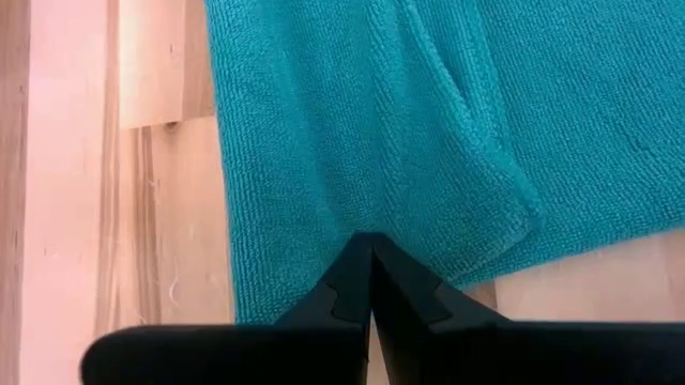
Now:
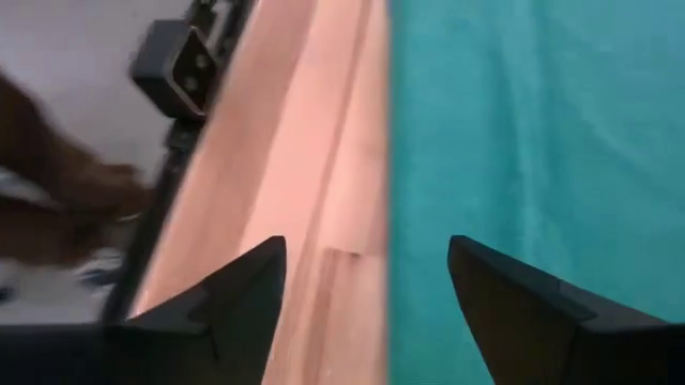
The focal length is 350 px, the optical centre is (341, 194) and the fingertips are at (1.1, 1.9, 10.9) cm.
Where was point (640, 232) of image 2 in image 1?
out of view
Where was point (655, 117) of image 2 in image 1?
out of view
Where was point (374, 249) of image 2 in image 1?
[195, 110]
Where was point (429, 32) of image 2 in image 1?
out of view
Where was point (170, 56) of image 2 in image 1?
out of view
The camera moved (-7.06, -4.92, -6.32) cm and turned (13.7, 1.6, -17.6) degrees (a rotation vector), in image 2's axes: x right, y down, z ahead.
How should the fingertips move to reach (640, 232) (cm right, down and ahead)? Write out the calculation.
Same point in image 1: out of view, so can't triangulate
Estimated depth ≈ 19.2 cm
Right of the camera ≈ 16.6 cm
Down from the camera ≈ 2.1 cm
From the fingertips = (right, down, depth) − fingertips = (16.6, 2.1, 19.2) − (1.1, 1.9, 10.9) = (15.5, 0.2, 8.3) cm
Is that point where the fingertips would close? no
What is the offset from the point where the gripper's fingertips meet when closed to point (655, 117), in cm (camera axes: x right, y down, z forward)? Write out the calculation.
Same point in image 1: out of view, so can't triangulate
Estimated depth ≈ 21.9 cm
Right of the camera ≈ 19.9 cm
Down from the camera ≈ -4.9 cm
From the fingertips = (right, down, depth) − fingertips = (19.9, -4.9, 21.9) − (1.1, 1.9, 10.9) = (18.8, -6.8, 11.0) cm
Is that point where the fingertips would close? no
